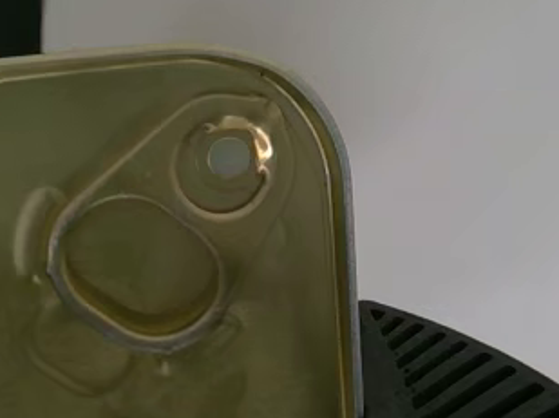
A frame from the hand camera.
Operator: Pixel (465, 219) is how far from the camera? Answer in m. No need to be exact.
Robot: 0.20 m
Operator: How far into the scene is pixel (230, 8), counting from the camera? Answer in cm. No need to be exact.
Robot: 18 cm
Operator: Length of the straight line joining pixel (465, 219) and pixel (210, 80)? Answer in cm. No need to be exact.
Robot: 13 cm
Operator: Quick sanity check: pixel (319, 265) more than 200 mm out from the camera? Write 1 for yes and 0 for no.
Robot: 0
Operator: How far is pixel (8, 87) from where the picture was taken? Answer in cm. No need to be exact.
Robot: 8 cm
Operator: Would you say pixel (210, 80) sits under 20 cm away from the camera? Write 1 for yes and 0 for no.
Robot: 1
